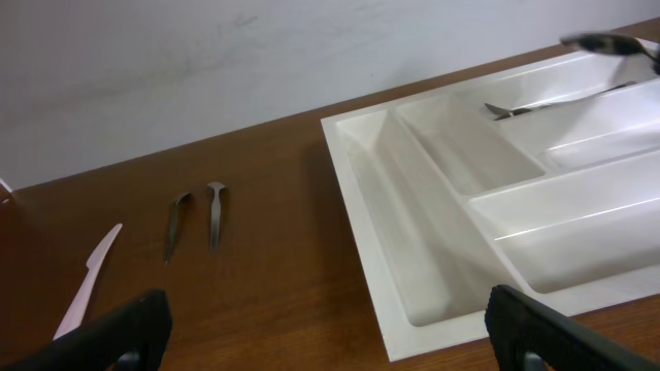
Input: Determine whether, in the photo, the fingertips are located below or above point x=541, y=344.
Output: Above.
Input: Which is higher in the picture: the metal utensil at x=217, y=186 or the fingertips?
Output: The metal utensil at x=217, y=186.
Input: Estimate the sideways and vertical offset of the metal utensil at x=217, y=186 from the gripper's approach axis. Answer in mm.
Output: 158mm left, 131mm down.
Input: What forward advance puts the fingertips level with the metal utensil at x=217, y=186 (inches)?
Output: 13.6in.
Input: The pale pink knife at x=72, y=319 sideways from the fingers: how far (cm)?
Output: 25.7cm left.
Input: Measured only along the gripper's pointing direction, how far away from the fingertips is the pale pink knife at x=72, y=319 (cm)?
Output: 16.6cm.
